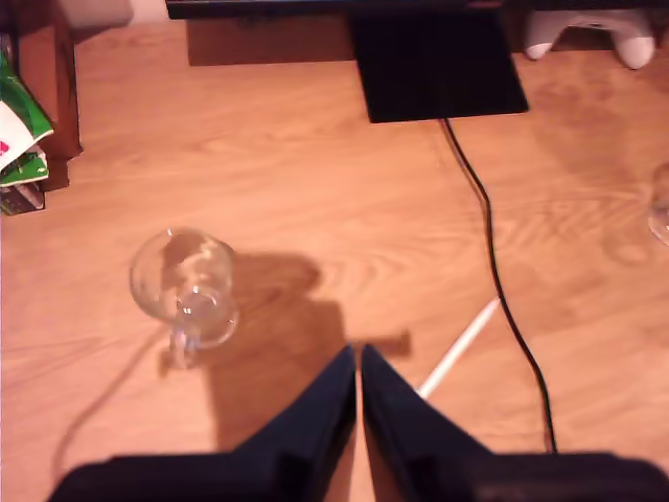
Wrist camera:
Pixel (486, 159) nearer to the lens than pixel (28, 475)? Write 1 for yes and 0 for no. 0
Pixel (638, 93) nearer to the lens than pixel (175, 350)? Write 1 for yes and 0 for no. 0
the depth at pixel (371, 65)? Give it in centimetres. ~52.2 cm.
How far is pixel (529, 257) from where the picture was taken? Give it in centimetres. ~46.7 cm.
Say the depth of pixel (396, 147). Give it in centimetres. ~49.3 cm.
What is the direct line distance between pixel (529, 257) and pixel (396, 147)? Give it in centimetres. ~17.4 cm.
